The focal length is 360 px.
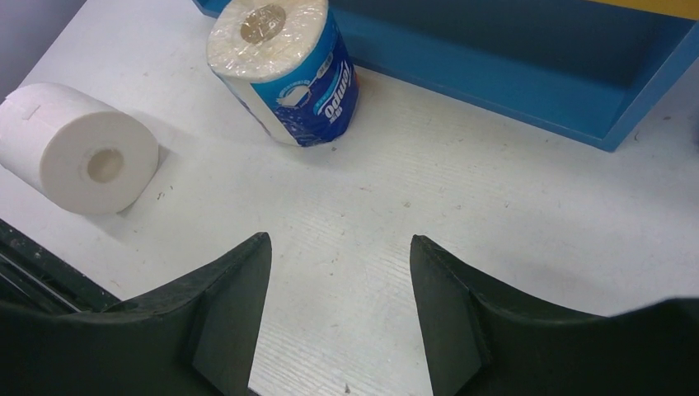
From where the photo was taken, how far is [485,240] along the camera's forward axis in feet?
0.944

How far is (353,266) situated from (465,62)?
0.221 meters

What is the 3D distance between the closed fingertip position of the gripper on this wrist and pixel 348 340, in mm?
167

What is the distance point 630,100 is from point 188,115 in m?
0.427

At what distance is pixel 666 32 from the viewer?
23.9cm

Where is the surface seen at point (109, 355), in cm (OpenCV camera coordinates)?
(-3.4, 2.3, 5.0)

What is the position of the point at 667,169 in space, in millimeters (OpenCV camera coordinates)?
(246, -21, 272)

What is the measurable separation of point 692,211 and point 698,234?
17 millimetres

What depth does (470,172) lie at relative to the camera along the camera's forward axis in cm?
31.1

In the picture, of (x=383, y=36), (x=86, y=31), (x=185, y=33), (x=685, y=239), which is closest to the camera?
(x=685, y=239)

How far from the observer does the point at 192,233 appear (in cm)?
36.1

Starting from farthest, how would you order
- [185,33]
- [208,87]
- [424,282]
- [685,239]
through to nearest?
[185,33] → [208,87] → [685,239] → [424,282]

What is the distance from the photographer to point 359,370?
0.905 feet

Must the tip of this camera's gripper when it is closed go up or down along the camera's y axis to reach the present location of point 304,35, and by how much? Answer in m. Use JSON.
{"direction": "up", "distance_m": 0.139}

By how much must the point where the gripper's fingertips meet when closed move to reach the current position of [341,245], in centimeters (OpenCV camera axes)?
(-0.2, 2.4, 16.8)

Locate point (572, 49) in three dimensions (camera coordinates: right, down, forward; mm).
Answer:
(204, -134, 320)

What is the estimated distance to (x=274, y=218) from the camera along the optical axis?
0.344 m

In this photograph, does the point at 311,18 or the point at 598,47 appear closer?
the point at 311,18

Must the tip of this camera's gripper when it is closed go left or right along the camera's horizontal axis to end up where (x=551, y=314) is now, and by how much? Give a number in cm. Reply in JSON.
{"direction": "right", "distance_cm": 4.3}

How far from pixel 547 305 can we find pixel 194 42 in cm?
51.7

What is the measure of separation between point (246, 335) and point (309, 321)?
0.196 metres

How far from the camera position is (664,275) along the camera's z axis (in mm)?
248

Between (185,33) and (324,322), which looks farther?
(185,33)

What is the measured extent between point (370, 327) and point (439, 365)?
19.1 centimetres

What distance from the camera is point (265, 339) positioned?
11.94 inches

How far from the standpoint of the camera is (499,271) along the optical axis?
0.906 feet

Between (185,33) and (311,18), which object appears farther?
(185,33)
